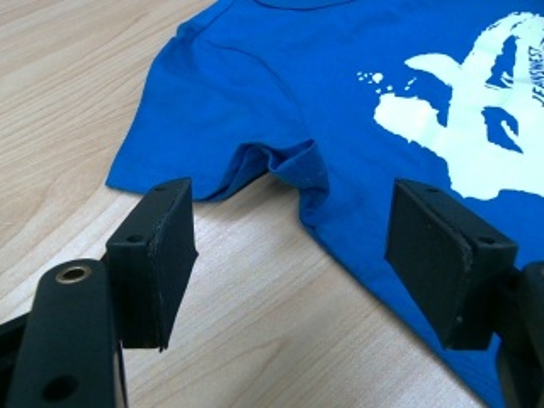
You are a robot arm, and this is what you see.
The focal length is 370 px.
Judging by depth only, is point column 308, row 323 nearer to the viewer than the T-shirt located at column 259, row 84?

Yes.

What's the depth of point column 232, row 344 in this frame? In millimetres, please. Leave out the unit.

145

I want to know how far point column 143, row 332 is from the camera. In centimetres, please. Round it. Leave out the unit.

8

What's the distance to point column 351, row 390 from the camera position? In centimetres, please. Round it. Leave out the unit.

14

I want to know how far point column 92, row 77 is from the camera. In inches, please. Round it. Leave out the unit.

9

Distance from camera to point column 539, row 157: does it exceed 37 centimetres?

No.

